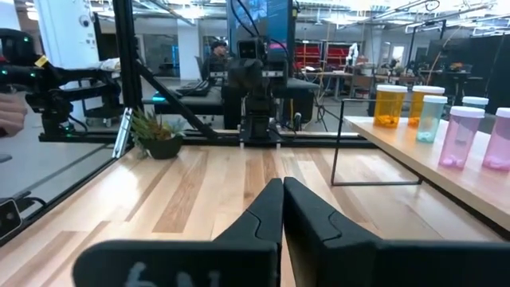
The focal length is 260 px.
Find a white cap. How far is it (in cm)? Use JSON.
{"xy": [431, 99], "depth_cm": 38.5}
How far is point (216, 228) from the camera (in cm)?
37.6
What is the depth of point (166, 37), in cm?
328.6
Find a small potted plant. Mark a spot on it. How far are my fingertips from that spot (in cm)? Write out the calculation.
Where the fingertips would meet: pixel (283, 189), depth ≈ 10.9 cm
Small potted plant: pixel (158, 135), depth ≈ 62.8 cm
Ahead = object depth - fingertip depth = 62.8 - 10.9 = 51.9 cm
Right of the fingertips ≈ -25.5 cm
Down from the fingertips ≈ -4.3 cm
Distance = sqrt(ahead^2 + right^2 + down^2) = sqrt(51.9^2 + (-25.5)^2 + (-4.3)^2) = 58.0 cm
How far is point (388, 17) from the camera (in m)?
3.607
